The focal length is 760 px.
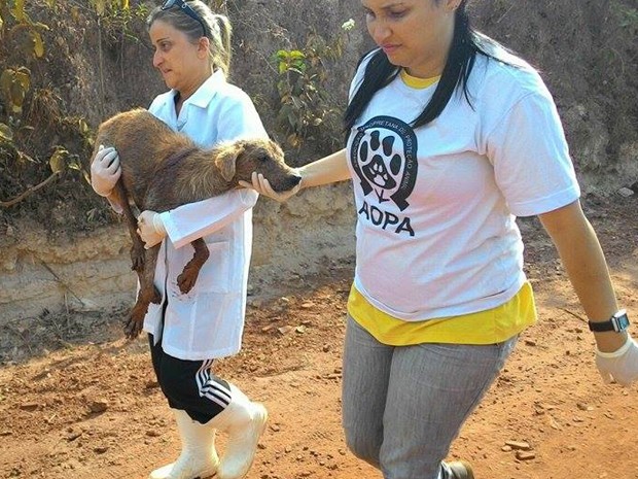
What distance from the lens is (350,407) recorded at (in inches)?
106

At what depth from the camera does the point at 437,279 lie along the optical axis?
7.84 ft

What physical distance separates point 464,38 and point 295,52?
193 inches

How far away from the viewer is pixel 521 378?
4820 mm

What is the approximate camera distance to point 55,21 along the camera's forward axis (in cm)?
630

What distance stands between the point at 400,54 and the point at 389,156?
0.31 meters

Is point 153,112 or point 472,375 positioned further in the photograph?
point 153,112

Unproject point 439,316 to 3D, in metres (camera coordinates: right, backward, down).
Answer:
(0.39, -2.42, 0.25)

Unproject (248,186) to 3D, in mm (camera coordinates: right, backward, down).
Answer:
(-291, -3125, -216)

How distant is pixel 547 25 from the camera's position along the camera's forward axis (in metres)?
9.80

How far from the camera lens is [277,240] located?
22.3 ft

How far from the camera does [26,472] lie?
151 inches

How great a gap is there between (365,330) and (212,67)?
4.72 ft

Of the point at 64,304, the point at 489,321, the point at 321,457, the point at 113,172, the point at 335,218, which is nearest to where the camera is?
the point at 489,321

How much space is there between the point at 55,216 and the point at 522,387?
12.0 feet

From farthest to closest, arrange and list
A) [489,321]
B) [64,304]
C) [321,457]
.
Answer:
[64,304], [321,457], [489,321]

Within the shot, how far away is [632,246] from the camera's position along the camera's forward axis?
754cm

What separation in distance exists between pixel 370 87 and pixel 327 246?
4548 mm

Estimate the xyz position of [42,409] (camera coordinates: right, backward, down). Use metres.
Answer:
(-1.62, -4.46, 1.00)

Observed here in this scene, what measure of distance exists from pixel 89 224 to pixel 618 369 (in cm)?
449

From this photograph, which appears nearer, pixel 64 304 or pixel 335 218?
pixel 64 304

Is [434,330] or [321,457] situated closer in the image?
[434,330]

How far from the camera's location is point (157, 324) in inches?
130
